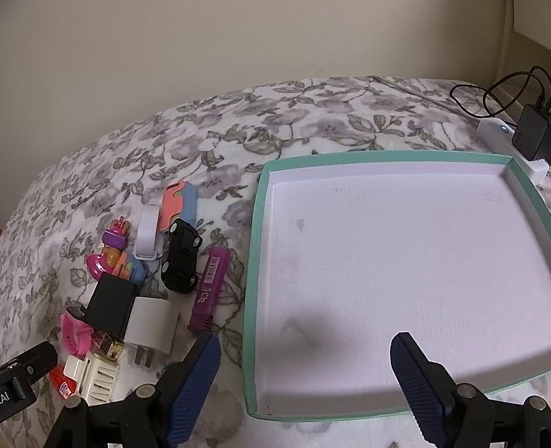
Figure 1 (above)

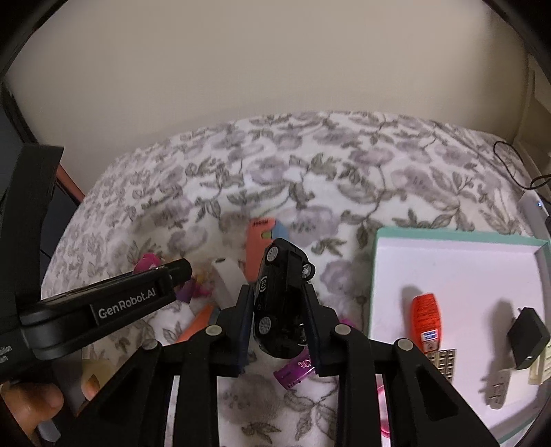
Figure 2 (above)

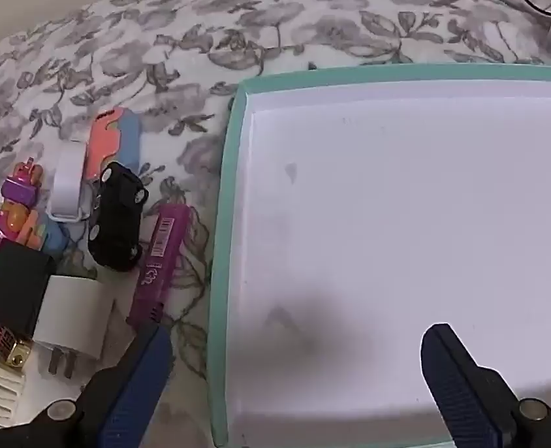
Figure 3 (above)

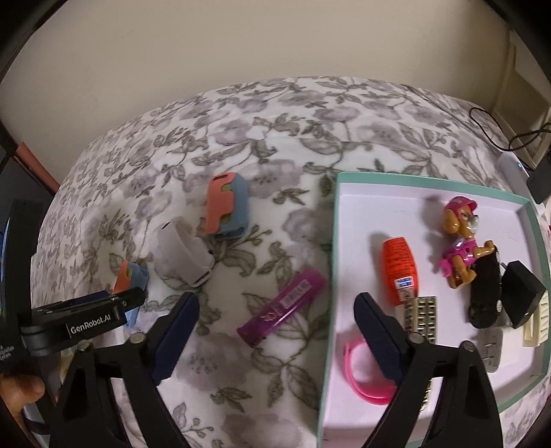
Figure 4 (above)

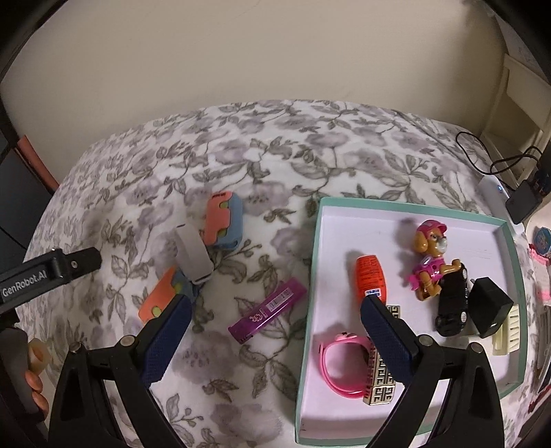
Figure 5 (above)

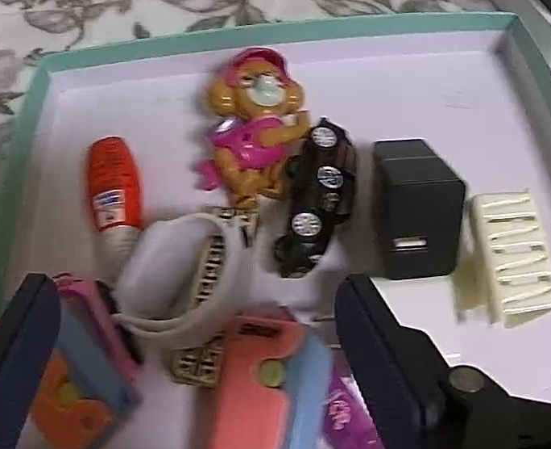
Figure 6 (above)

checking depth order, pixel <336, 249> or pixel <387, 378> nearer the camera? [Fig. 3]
Pixel <387, 378>.
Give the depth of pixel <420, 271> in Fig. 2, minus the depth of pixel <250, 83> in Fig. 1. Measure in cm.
-34.4 cm.
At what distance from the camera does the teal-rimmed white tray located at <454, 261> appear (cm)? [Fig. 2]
Around 16.0 cm.
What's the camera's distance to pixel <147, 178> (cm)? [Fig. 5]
Around 31.8 cm.
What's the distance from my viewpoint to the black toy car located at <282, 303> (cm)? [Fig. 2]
Around 11.2 cm.
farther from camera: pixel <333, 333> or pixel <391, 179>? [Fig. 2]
Pixel <391, 179>.
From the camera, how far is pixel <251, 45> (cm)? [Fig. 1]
Around 45.8 cm.
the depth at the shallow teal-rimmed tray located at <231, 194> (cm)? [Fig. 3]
Around 22.3 cm.
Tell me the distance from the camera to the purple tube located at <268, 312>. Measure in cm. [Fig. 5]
Around 18.0 cm.
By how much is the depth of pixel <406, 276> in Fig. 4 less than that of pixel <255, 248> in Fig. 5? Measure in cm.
9.3 cm.
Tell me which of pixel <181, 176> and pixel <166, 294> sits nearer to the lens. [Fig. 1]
Pixel <166, 294>.
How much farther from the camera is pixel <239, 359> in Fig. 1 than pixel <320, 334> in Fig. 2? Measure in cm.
11.1 cm.
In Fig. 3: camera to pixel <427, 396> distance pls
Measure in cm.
Around 16.9 cm.
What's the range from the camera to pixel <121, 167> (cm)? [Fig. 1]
Around 43.0 cm.
